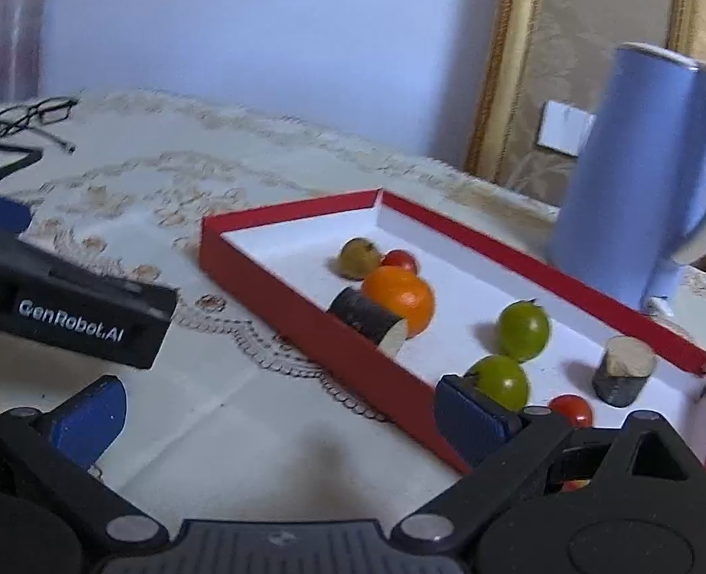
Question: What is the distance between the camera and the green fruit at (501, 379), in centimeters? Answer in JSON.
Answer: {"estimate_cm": 22.3}

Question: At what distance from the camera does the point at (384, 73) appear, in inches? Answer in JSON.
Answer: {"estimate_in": 39.9}

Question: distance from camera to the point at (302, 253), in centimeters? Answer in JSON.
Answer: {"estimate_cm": 36.5}

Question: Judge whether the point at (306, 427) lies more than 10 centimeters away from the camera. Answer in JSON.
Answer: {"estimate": true}

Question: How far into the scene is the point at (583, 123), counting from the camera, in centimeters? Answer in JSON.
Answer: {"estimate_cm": 87.0}

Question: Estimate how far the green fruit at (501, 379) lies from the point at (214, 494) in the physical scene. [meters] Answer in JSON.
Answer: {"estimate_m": 0.135}

